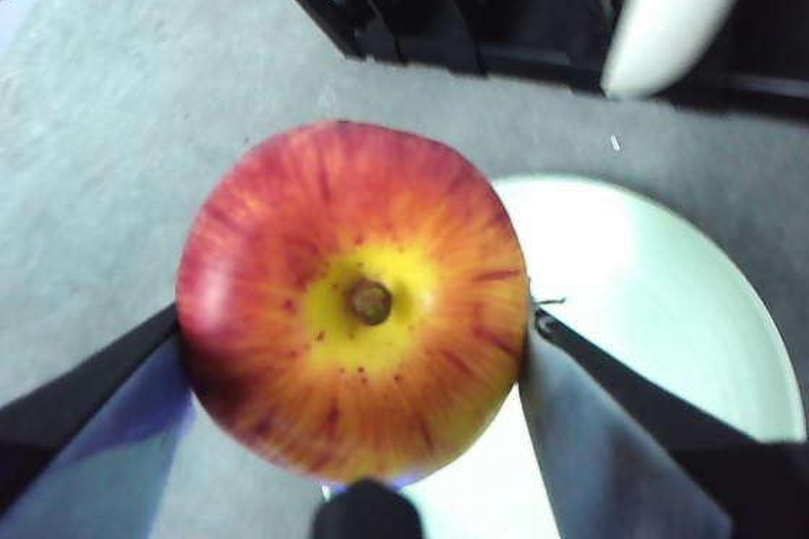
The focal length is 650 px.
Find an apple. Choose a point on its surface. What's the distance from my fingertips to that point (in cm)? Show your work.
Where the fingertips would meet: pixel (357, 315), depth: about 13.4 cm
Apple: pixel (351, 279), depth: about 11.1 cm
Forward = object depth - fingertip depth = 11.1 - 13.4 = -2.3 cm
Right of the fingertips: about -0.1 cm
Down from the fingertips: about -1.1 cm
Distance = sqrt(forward^2 + right^2 + down^2) = sqrt((-2.3)^2 + (-0.1)^2 + (-1.1)^2) = 2.6 cm
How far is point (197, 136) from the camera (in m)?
0.490
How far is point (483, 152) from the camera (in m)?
0.362
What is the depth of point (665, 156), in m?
0.313
